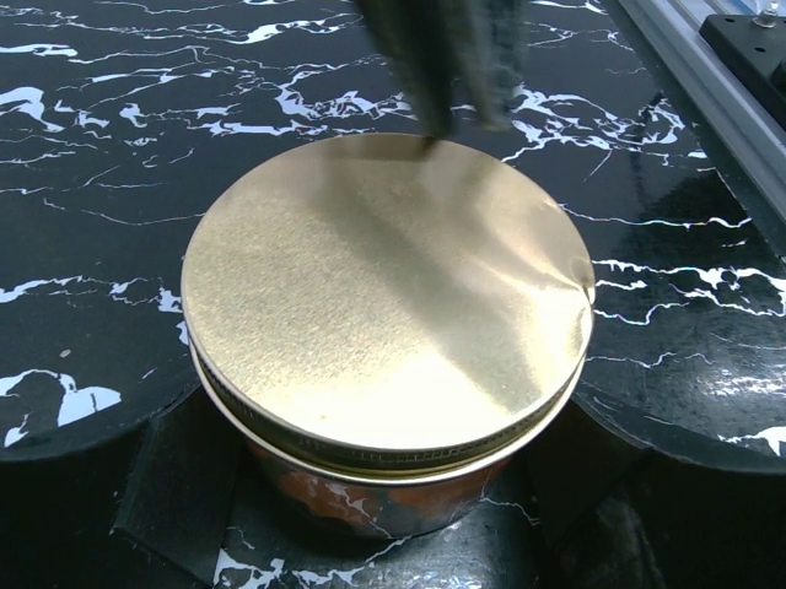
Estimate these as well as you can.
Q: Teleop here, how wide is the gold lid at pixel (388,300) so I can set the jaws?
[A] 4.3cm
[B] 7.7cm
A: [B]
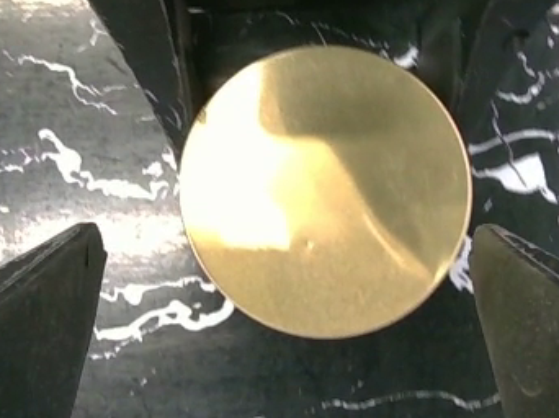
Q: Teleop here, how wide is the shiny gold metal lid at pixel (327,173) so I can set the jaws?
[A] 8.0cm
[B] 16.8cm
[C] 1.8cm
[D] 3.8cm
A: [A]
